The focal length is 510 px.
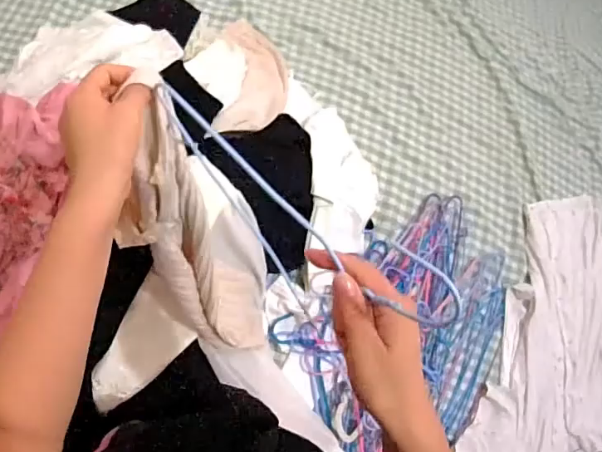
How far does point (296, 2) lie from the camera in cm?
113.4

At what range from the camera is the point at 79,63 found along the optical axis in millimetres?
811

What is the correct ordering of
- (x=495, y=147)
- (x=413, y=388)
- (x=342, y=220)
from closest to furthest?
(x=413, y=388) → (x=342, y=220) → (x=495, y=147)

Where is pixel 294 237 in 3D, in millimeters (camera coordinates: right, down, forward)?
(-12, 20, 906)

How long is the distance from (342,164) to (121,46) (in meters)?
0.464

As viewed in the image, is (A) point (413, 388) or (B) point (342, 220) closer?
(A) point (413, 388)

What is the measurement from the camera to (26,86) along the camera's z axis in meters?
0.799

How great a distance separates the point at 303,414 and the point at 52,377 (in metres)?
0.572

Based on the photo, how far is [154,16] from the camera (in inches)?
40.61

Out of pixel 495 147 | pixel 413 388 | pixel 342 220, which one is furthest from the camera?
pixel 495 147

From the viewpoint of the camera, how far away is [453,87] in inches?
46.01

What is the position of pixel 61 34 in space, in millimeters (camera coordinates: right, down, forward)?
(-479, -407, 928)

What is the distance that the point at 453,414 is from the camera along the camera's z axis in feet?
3.078

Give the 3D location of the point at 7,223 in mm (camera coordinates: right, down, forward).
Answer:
(-446, -4, 692)

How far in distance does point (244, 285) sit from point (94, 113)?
1.675ft

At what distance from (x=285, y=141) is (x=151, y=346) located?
1.445 ft

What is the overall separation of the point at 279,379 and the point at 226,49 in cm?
61.6

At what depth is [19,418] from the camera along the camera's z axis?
31.1 centimetres

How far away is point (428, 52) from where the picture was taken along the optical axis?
1.188 m

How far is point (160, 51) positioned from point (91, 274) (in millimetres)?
617

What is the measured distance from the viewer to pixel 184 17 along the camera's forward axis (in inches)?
41.11

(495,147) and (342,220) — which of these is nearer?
(342,220)
